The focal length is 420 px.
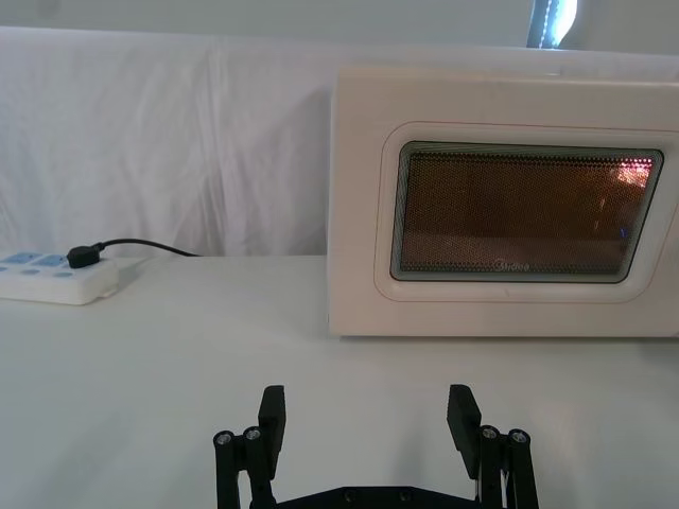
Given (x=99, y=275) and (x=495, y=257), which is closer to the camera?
(x=495, y=257)

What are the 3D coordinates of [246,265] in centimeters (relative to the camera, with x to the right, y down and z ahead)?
(-13.7, 1.6, 59.8)

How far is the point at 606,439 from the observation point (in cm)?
30.0

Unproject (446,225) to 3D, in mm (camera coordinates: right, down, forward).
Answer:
(89, -25, 365)

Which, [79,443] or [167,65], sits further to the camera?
[167,65]

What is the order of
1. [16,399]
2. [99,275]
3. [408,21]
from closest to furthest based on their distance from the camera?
[16,399] → [99,275] → [408,21]

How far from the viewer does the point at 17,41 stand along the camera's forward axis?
1.826 feet

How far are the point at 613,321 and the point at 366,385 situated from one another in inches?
10.04

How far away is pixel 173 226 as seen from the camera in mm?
664

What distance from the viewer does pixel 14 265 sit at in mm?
486

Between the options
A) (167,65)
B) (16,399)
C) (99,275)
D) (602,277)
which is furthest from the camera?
(167,65)

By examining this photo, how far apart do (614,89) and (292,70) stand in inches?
16.50

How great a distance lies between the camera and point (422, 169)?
0.34m

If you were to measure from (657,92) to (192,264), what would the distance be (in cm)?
54.8

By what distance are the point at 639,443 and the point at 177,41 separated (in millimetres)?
676

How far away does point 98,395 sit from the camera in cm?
33.4

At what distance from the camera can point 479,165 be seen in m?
0.35

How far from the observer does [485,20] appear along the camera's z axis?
0.82m

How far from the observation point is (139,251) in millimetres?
654

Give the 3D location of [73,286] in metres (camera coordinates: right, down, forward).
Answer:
(-0.297, 0.036, 0.460)

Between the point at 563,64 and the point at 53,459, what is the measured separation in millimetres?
774

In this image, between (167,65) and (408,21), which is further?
(408,21)

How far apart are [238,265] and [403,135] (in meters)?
0.35
